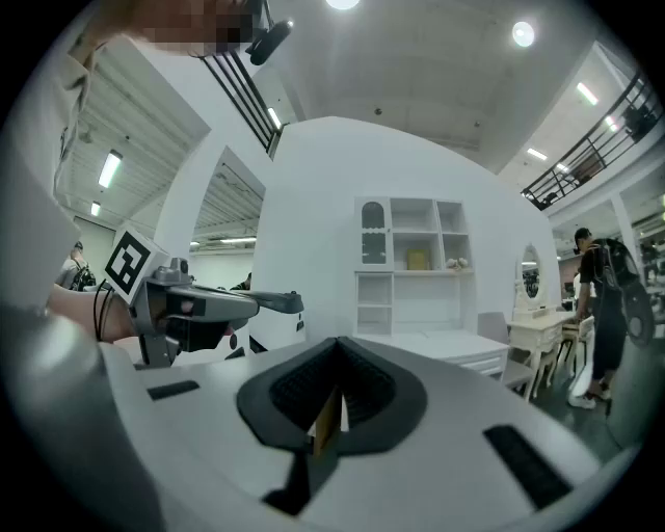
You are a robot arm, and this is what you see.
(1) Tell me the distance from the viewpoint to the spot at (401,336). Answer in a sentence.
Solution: The distance from the camera to the spot at (401,336) is 1.12 m.
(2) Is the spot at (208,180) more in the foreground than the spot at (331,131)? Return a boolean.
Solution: True
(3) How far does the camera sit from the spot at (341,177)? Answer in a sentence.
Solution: The spot at (341,177) lies at roughly 1.60 m from the camera.
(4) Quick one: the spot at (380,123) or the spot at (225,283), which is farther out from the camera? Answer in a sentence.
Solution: Of the spot at (225,283) and the spot at (380,123), the more remote from the camera is the spot at (225,283).
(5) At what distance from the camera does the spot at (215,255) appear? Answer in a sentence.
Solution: The range from the camera to the spot at (215,255) is 4.28 m.
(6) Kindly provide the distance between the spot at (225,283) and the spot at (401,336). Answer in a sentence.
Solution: Between the spot at (225,283) and the spot at (401,336), the distance is 4.67 m.
